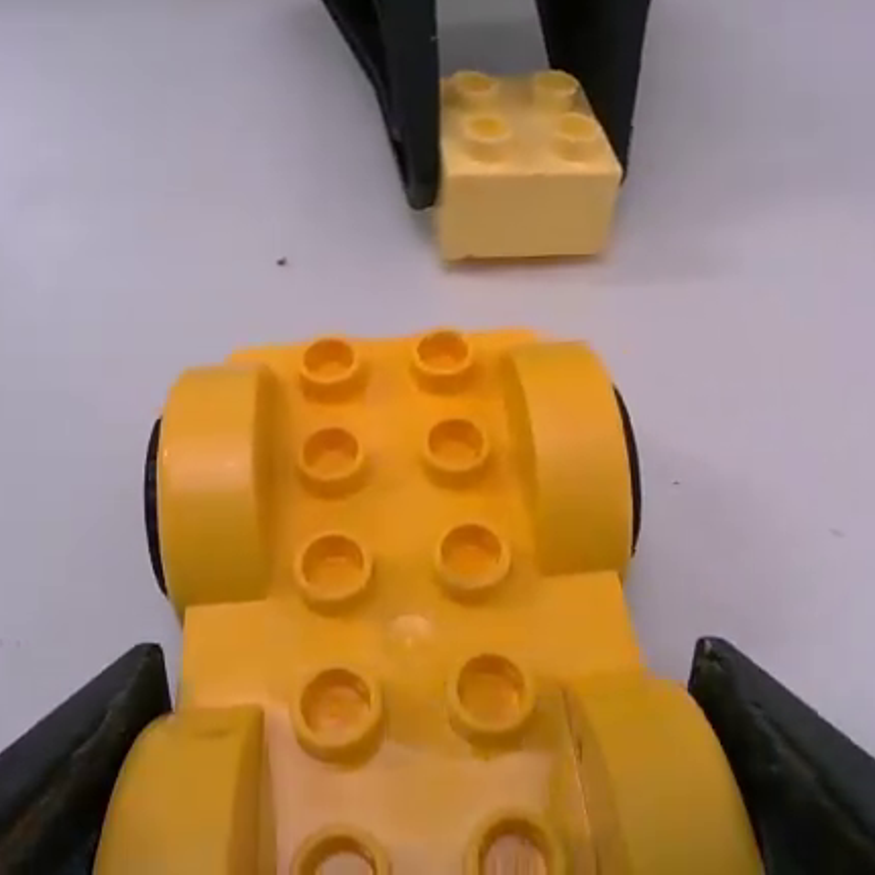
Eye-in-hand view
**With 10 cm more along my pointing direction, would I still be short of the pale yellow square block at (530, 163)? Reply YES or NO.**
NO.

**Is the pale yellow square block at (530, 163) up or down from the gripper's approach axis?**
It's up.

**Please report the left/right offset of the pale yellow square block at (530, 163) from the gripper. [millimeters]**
Best guess: 17 mm right.

